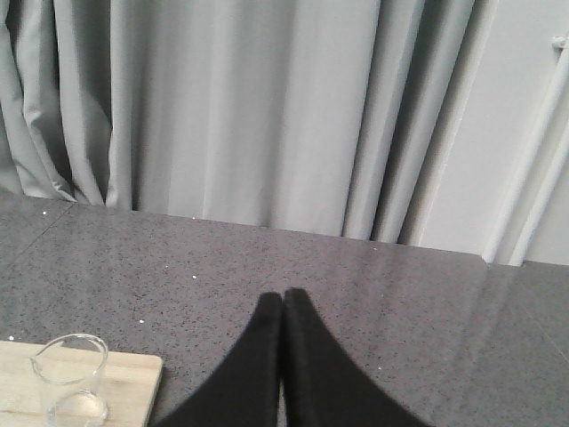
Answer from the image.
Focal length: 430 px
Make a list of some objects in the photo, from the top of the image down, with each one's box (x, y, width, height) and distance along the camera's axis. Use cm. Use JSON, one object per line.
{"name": "gray curtain", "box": [0, 0, 473, 241], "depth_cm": 65.6}
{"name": "wooden cutting board", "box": [0, 341, 163, 86], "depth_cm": 37.7}

